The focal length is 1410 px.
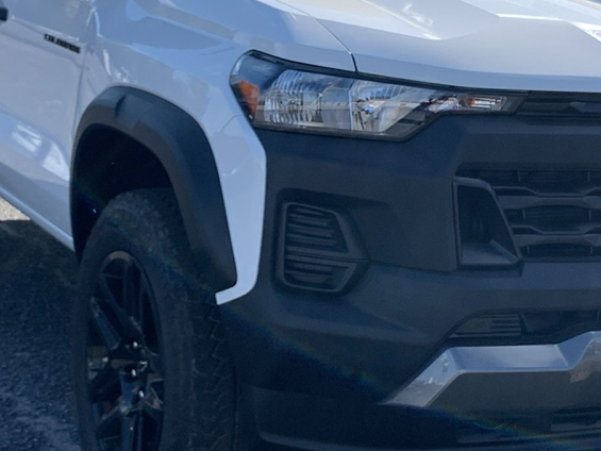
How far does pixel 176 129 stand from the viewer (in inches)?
124

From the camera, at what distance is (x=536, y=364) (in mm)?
2830

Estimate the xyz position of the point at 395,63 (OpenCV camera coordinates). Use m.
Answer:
(0.20, -0.33, 2.89)

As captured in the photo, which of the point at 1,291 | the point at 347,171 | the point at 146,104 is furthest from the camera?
the point at 1,291

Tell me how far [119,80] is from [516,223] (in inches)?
46.7

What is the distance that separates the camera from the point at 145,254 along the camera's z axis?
3.19 meters

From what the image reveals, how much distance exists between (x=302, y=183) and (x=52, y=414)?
180 cm

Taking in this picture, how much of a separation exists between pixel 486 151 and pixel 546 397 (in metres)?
0.51

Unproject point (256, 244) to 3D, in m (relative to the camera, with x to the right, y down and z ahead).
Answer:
(-0.09, 0.04, 2.89)

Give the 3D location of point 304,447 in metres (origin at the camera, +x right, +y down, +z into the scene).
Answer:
(0.01, 0.46, 2.94)

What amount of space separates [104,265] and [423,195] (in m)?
1.03

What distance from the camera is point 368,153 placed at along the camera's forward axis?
2.83m

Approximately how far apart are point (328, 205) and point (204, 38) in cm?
62

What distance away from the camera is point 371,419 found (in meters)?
2.87

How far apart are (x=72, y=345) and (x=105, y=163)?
48 cm

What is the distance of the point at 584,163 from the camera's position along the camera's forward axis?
2884 millimetres

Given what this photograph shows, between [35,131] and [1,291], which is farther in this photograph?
[1,291]

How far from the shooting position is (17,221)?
22.6 ft

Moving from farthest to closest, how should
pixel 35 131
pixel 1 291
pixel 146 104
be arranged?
pixel 1 291
pixel 35 131
pixel 146 104

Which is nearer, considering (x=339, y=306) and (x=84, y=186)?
(x=339, y=306)

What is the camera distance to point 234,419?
3.08 metres

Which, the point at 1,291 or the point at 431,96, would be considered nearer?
the point at 431,96

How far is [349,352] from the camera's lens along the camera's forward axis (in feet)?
9.23
